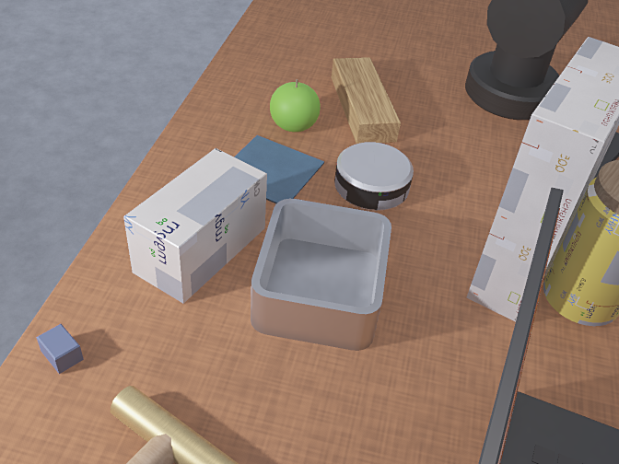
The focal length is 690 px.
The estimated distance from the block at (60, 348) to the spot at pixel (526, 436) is 387 mm.
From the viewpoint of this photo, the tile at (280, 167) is 794 mm away.
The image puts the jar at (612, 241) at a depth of 583 mm.
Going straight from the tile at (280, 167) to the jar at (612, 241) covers 368 mm.
